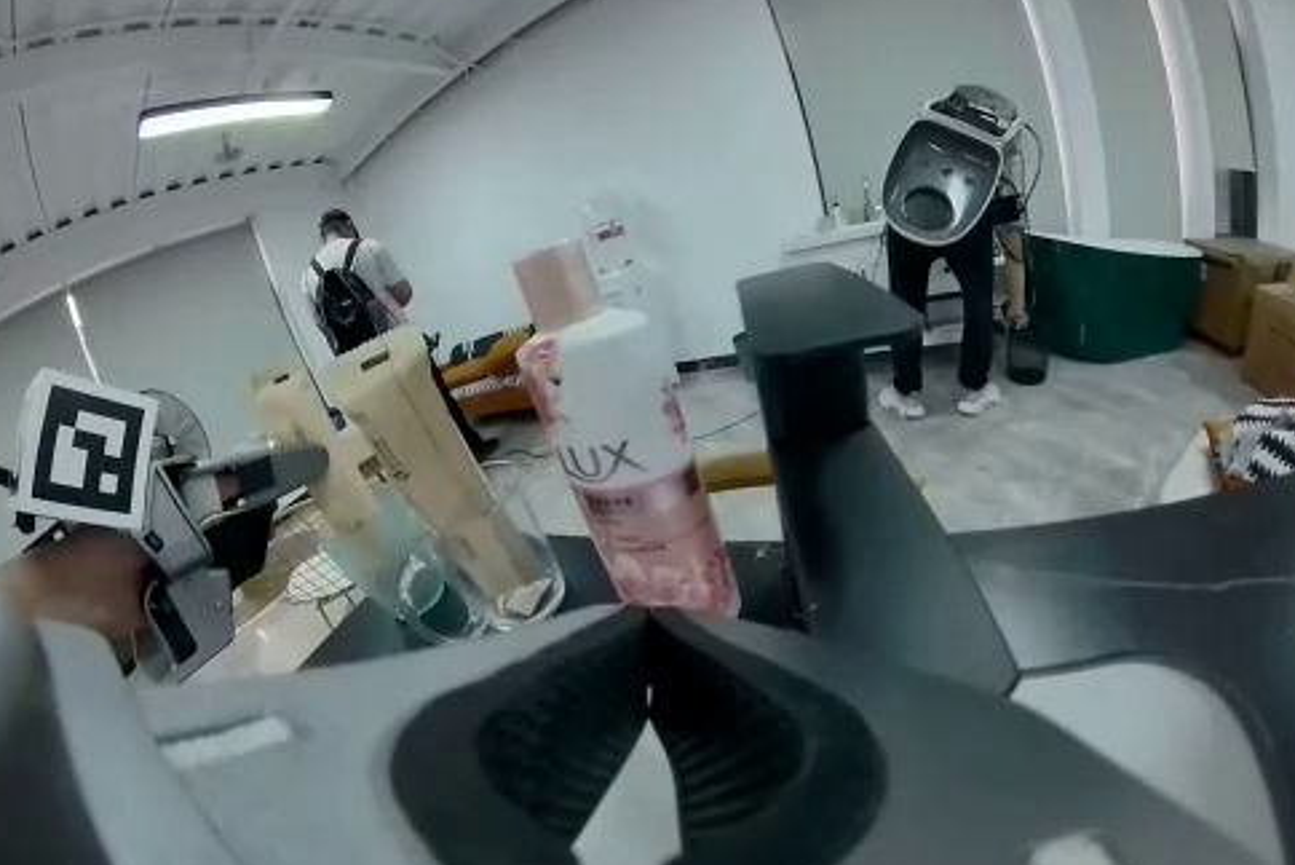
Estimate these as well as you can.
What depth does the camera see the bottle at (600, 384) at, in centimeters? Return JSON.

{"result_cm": 15.1}

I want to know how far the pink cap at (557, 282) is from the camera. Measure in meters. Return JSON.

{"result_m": 0.145}

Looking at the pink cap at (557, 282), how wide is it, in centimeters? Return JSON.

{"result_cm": 2.5}

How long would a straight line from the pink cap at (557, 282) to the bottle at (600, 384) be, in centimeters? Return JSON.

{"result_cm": 4.1}

